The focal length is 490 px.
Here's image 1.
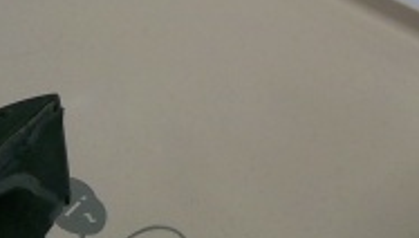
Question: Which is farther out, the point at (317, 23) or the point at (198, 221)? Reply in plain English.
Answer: The farther one is the point at (317, 23).

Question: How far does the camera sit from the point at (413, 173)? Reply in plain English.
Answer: Close to 191 mm.

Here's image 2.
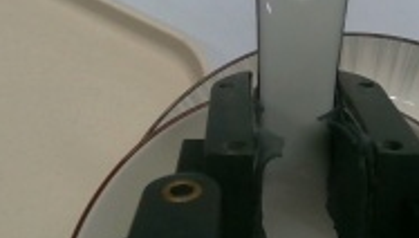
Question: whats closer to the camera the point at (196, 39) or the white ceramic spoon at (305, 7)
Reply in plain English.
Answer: It looks like the white ceramic spoon at (305, 7) is nearer.

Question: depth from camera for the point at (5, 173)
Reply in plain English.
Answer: The depth is 218 mm.

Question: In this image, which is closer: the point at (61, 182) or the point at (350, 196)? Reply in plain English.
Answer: It looks like the point at (350, 196) is nearer.

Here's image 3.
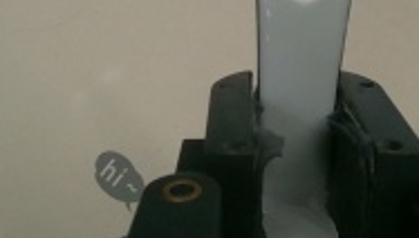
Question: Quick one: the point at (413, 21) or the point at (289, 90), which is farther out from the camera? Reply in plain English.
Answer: The point at (413, 21) is farther.

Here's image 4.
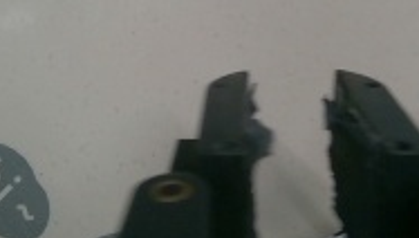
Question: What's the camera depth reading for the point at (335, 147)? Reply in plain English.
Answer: That's 97 mm.

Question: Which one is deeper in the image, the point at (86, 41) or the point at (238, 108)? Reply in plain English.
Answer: That's the point at (86, 41).

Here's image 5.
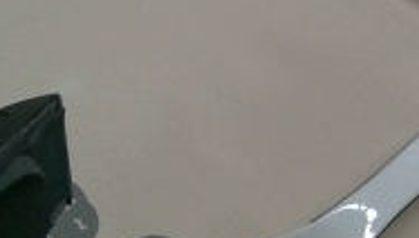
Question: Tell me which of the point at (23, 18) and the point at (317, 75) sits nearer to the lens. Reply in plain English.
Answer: The point at (317, 75) is in front.

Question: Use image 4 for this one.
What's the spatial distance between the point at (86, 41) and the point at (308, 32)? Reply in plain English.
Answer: About 69 mm apart.

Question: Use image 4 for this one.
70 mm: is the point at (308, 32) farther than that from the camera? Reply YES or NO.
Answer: YES

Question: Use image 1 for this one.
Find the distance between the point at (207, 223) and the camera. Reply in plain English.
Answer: Somewhere near 188 mm.

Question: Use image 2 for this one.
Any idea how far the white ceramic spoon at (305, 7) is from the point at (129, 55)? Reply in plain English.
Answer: Close to 163 mm.

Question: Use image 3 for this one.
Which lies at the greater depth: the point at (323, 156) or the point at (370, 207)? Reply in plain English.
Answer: The point at (323, 156) is further.

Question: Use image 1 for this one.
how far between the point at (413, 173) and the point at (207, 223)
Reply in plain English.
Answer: roughly 84 mm

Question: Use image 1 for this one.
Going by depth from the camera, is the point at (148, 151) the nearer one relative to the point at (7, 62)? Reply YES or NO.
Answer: YES

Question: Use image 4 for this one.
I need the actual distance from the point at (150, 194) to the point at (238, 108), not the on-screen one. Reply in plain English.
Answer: Roughly 26 mm in a straight line.

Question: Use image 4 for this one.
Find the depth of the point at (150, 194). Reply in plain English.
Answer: The point at (150, 194) sits about 72 mm away.

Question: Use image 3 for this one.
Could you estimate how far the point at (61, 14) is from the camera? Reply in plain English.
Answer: 290 mm, roughly.

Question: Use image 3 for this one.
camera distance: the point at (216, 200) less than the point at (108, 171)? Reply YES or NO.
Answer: YES

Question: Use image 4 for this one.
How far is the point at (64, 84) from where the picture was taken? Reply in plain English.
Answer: It's about 149 mm away.

